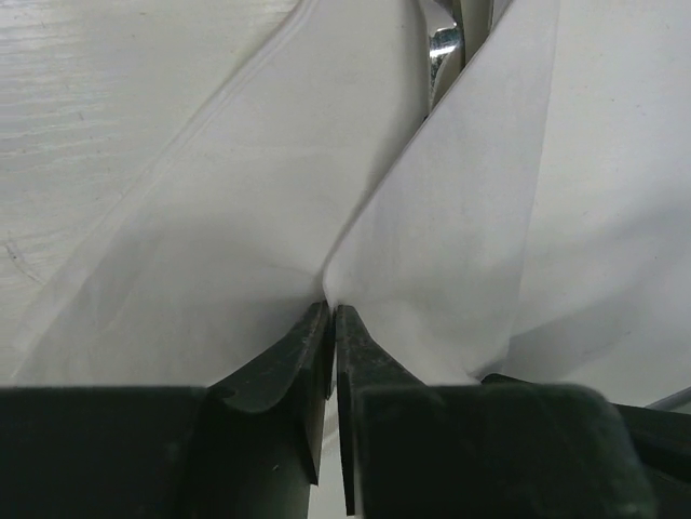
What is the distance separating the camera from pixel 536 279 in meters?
0.19

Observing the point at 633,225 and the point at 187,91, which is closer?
the point at 187,91

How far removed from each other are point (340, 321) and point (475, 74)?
0.09 metres

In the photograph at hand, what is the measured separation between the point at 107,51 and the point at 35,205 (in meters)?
0.04

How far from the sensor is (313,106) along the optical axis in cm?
12.0

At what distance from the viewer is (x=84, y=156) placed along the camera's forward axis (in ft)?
0.34

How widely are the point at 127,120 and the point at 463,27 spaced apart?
0.10 metres

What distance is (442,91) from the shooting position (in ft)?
0.43

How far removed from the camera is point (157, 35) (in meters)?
0.10

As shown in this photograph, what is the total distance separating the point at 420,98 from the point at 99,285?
0.11 meters

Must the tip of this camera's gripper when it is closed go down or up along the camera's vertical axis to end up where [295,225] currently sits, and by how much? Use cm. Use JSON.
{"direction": "up", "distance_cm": 2.9}

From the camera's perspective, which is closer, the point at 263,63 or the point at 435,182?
the point at 263,63

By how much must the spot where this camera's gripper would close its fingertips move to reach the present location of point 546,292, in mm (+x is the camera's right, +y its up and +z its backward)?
(98, 4, -45)

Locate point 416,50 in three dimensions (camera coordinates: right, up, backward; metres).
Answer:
(0.020, 0.063, -0.123)

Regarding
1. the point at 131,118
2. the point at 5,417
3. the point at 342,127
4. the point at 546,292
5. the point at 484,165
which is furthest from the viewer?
the point at 546,292

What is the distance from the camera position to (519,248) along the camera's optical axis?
6.87 inches

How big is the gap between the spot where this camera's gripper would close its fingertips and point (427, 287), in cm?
3.9

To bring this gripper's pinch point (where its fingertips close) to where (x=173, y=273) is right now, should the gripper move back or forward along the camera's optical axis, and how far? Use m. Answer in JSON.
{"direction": "back", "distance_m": 0.023}

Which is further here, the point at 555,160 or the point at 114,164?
the point at 555,160

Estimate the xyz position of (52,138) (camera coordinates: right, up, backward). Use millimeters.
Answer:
(-71, 31, -101)

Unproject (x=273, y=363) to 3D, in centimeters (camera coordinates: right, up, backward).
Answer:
(-1.6, -2.1, -9.0)

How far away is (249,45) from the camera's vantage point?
0.11 meters

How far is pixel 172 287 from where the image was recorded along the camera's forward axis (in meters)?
0.13

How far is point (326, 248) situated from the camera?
14.2cm

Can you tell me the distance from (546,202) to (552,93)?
0.04m

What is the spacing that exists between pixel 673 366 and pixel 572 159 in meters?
0.20

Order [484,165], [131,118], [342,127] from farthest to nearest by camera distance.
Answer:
[484,165] > [342,127] > [131,118]
